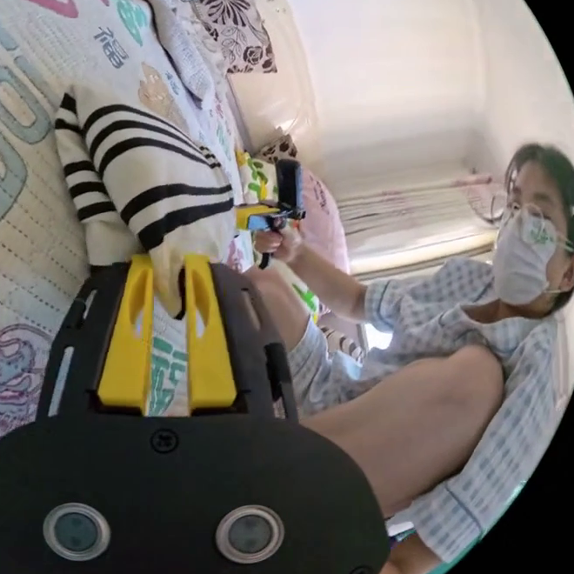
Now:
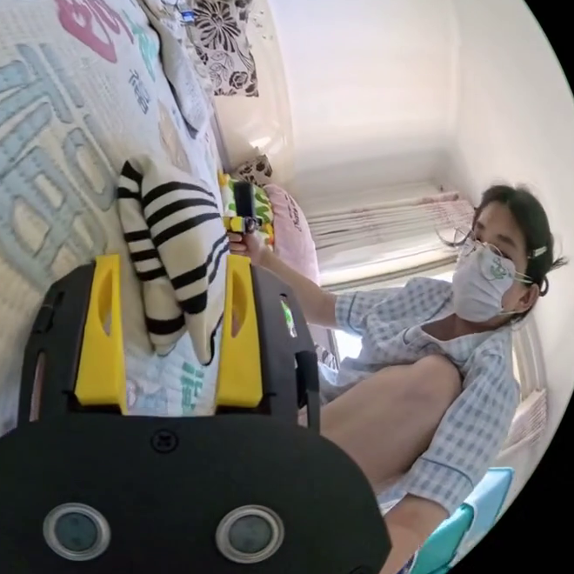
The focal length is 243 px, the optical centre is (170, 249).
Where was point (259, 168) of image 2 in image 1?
[283, 148]
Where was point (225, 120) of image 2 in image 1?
[244, 99]
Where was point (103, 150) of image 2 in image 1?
[36, 86]
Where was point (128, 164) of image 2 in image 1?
[67, 97]
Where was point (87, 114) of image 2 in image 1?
[19, 55]
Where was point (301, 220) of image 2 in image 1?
[329, 203]
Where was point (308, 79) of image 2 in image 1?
[328, 54]
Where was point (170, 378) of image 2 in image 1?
hidden
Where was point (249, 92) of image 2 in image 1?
[266, 68]
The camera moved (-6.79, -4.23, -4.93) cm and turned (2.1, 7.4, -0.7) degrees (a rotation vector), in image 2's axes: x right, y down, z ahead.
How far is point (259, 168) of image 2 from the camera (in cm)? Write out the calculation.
In image 1: (283, 148)
Lens distortion: too large to triangulate
Depth: about 182.9 cm
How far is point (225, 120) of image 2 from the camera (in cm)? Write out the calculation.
In image 1: (244, 99)
Lens distortion: too large to triangulate
Depth: about 170.2 cm
